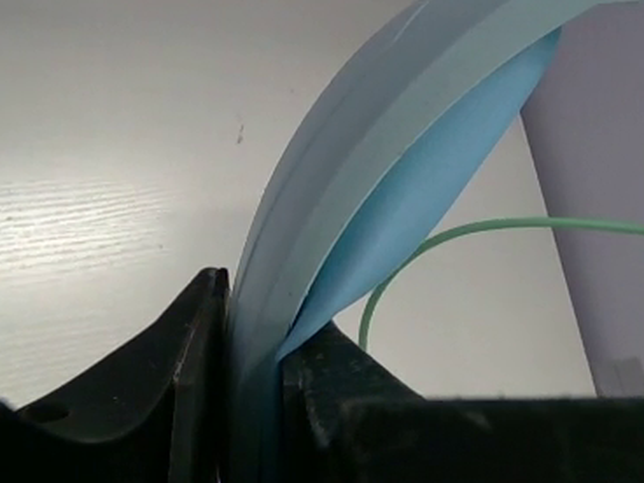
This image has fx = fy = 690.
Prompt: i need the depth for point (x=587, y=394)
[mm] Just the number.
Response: 839

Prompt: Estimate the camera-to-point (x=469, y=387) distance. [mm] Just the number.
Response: 696

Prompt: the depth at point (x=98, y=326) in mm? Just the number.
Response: 452

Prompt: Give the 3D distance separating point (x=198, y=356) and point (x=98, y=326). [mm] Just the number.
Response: 382

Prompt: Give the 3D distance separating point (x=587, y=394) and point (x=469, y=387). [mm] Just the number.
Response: 224

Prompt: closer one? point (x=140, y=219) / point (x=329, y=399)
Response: point (x=329, y=399)

